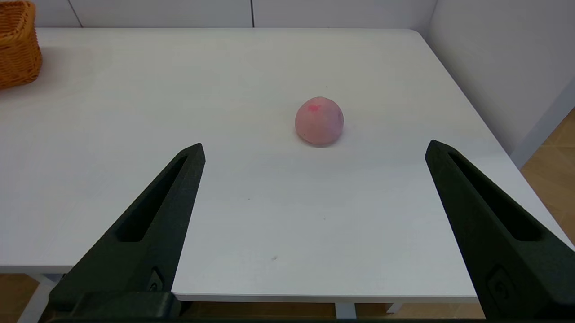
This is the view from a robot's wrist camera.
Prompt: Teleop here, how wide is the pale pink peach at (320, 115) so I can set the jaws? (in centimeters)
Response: 6.1 cm

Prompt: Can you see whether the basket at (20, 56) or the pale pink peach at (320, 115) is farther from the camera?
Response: The basket

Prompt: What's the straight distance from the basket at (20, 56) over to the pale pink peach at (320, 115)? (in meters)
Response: 0.494 m

